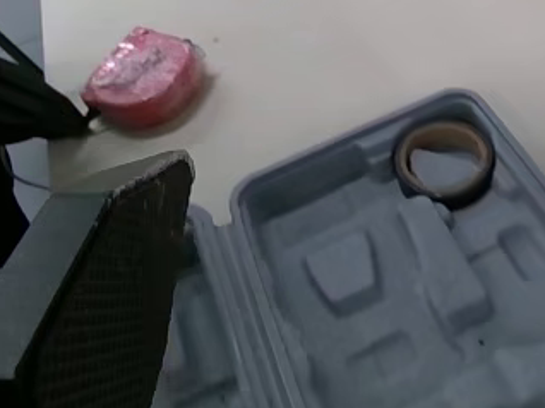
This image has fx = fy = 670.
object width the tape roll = 44 millimeters
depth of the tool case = 241 millimeters
